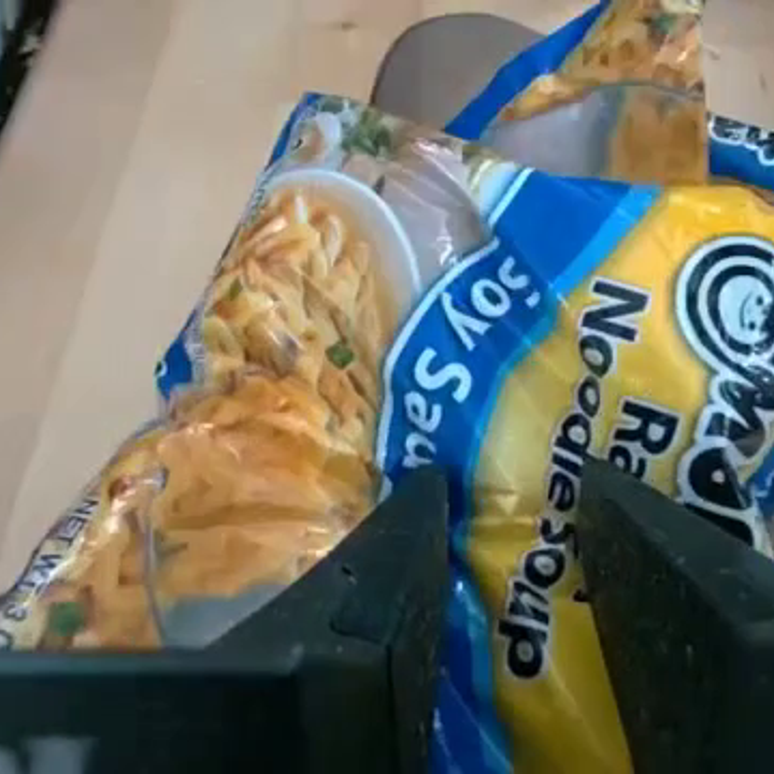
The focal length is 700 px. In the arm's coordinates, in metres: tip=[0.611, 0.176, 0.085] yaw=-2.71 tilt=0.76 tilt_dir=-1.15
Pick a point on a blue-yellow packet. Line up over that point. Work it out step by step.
Blue-yellow packet: at (620, 368)
Spot straight below the gripper: (510, 508)
Offset right in the picture ≈ 0.015 m
Offset up in the picture ≈ 0.019 m
Picture right, in the arm's axes = (cos(yaw), sin(yaw)) = (cos(-2.71), sin(-2.71)) = (-0.908, -0.418)
Picture up, in the arm's axes = (-sin(yaw), cos(yaw)) = (0.418, -0.908)
Move = offset right × picture right + offset up × picture up = 0.015 × (-0.908, -0.418) + 0.019 × (0.418, -0.908) = (-0.006, -0.024) m
Goal = tip + move = (0.611, 0.176) + (-0.006, -0.024) = (0.605, 0.152) m
Distance to move = √((-0.006)² + (-0.024)²) = 0.025 m
Already lined up (within 0.02 m)? 0.025 ≥ 0.02, so no
